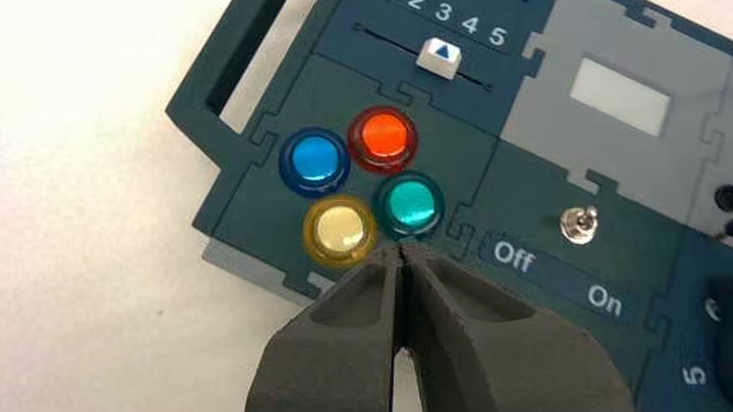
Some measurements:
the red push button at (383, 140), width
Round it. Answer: About 0.03m
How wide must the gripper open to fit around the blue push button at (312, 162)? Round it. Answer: About 0.03m
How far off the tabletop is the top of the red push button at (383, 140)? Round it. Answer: About 0.09m
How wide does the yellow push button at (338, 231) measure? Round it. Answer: About 0.03m
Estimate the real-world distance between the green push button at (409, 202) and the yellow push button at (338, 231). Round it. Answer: About 0.03m
